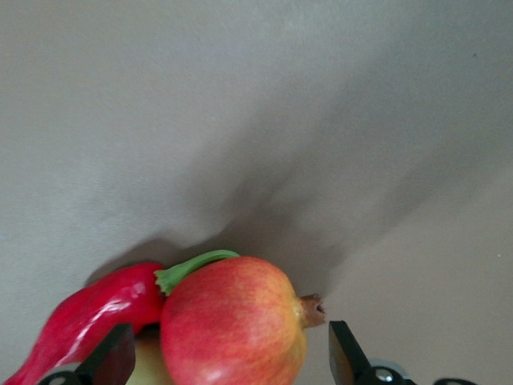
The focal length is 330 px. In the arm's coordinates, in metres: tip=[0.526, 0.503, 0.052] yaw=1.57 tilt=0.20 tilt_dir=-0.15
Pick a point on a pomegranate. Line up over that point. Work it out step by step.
Pomegranate: pixel (233, 329)
Going straight down, the gripper lands at: (231, 327)
Error right in the picture: about 0.002 m
Error up in the picture: about 0.009 m
Picture right, in the arm's axes = (cos(yaw), sin(yaw)) = (cos(1.57), sin(1.57)) = (0.001, 1.000)
Picture up, in the arm's axes = (-sin(yaw), cos(yaw)) = (-1.000, 0.001)
Move = error right * picture right + error up * picture up = 0.002 * (0.001, 1.000) + 0.009 * (-1.000, 0.001) = (-0.009, 0.002) m
New position = tip + move = (0.526, 0.503) + (-0.009, 0.002) = (0.517, 0.505) m
Distance to move = sqrt((-0.009)^2 + 0.002^2) = 0.009 m
Lined up before the move (within 0.02 m)? 0.009 < 0.02, so yes
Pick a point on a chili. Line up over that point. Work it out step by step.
Chili: pixel (90, 321)
Going straight down, the gripper lands at: (231, 327)
Error right in the picture: about -0.078 m
Error up in the picture: about -0.006 m
Picture right, in the arm's axes = (cos(yaw), sin(yaw)) = (cos(1.57), sin(1.57)) = (0.001, 1.000)
Picture up, in the arm's axes = (-sin(yaw), cos(yaw)) = (-1.000, 0.001)
Move = error right * picture right + error up * picture up = -0.078 * (0.001, 1.000) + (-0.006) * (-1.000, 0.001) = (0.006, -0.078) m
New position = tip + move = (0.526, 0.503) + (0.006, -0.078) = (0.532, 0.425) m
Distance to move = sqrt(0.006^2 + (-0.078)^2) = 0.078 m
Lined up before the move (within 0.02 m)? 0.078 >= 0.02, so no
